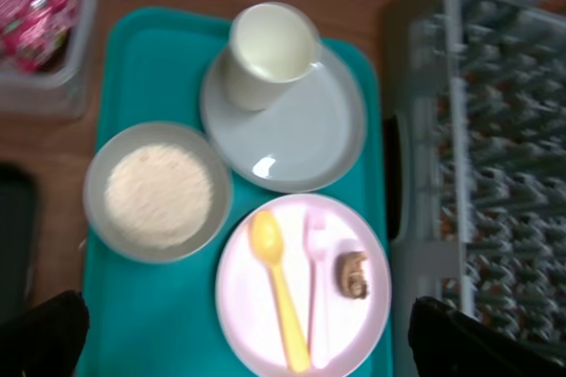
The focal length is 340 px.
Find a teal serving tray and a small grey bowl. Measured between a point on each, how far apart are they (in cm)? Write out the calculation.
Teal serving tray: pixel (156, 338), depth ≈ 31.0 cm
Small grey bowl: pixel (168, 132), depth ≈ 31.1 cm
Gap in the image plane ≈ 18.9 cm
Depth gap = 31.1 - 31.0 = 0.1 cm
Distance = √(gap in the image plane² + depth gap²) = √(18.9² + 0.1²) = 18.9 cm
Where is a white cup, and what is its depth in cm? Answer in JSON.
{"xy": [275, 46], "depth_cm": 30.6}
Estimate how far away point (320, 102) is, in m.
0.40
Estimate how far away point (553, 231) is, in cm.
44.3
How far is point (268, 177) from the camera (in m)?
0.36
